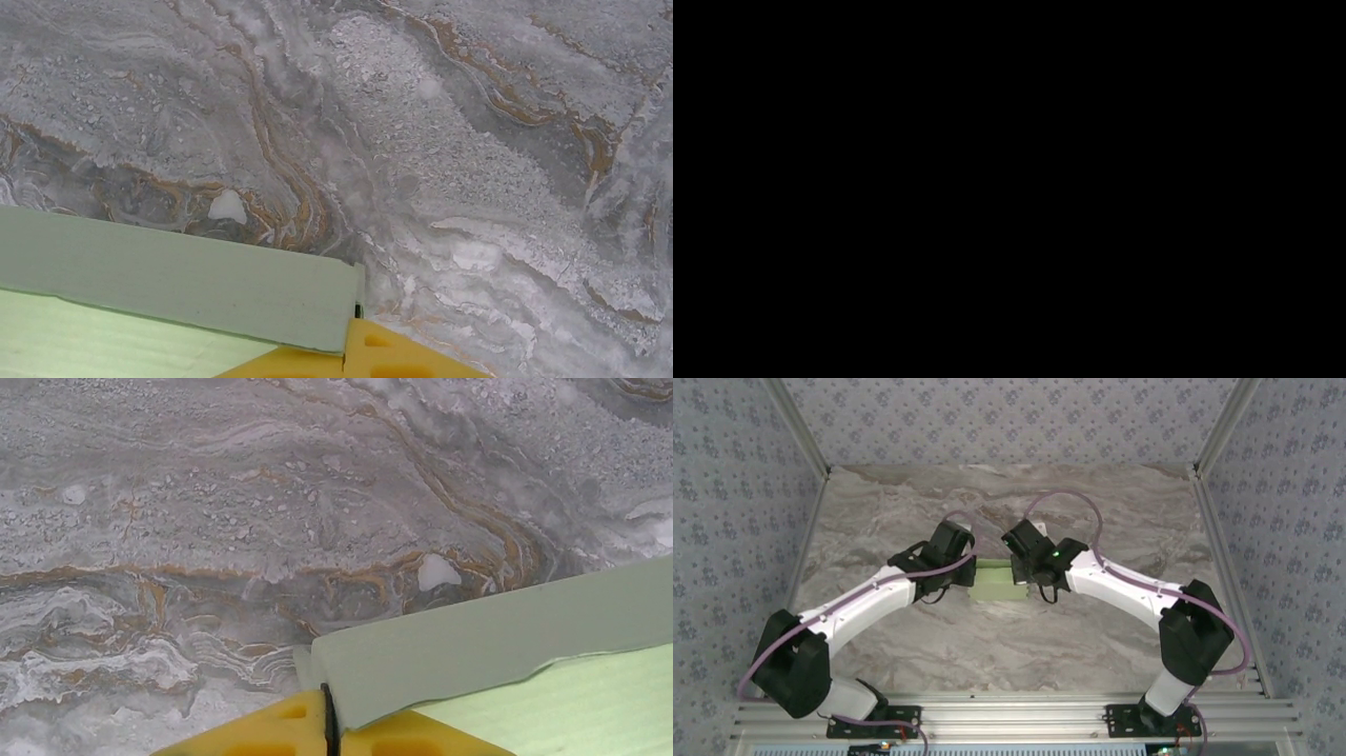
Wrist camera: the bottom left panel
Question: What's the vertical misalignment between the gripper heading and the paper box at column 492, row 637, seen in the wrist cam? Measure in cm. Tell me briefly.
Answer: Moving 1.6 cm up aligns it.

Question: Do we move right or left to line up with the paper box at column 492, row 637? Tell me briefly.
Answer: Confirmed: right.

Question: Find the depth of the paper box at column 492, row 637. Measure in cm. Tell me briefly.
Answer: The depth is 9.0 cm.

